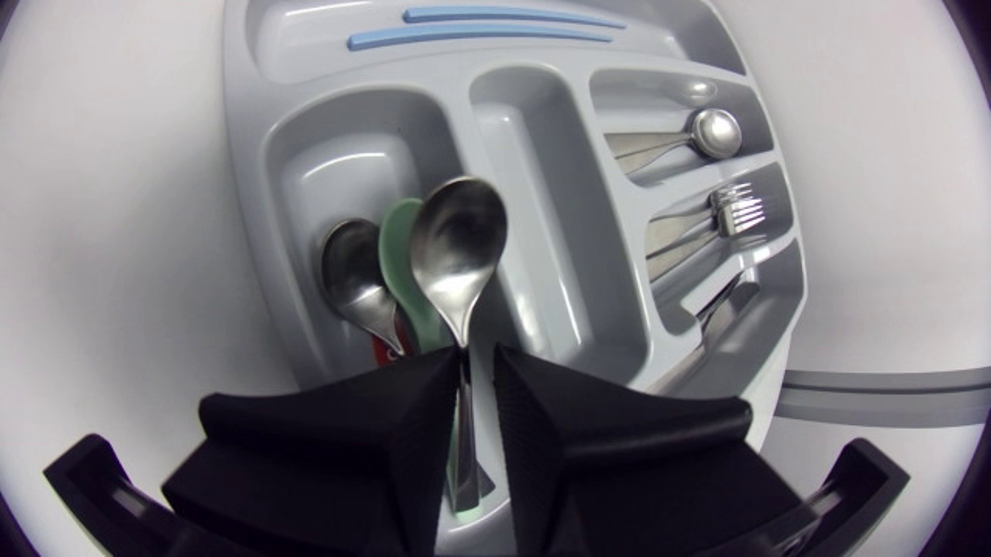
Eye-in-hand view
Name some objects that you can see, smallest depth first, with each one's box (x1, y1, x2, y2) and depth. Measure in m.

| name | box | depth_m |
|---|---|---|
| gray cutlery tray | [225, 0, 805, 554] | 0.106 |
| metal fork | [646, 183, 753, 254] | 0.193 |
| metal knife | [647, 274, 760, 393] | 0.214 |
| metal fork | [647, 195, 765, 282] | 0.230 |

